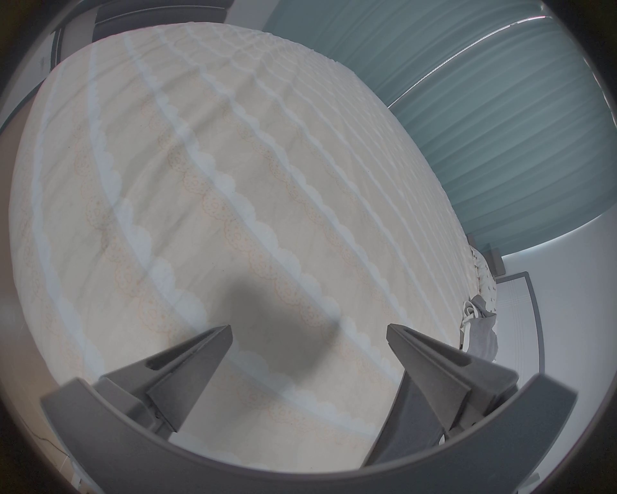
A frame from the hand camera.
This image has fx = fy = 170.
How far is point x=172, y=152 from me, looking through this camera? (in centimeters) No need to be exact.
11
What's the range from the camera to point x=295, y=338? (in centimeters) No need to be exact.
12
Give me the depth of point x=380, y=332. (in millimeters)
174
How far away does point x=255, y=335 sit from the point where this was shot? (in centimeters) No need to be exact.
11
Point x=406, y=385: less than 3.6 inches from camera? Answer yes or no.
No
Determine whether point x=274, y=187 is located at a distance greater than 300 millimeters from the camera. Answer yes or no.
No
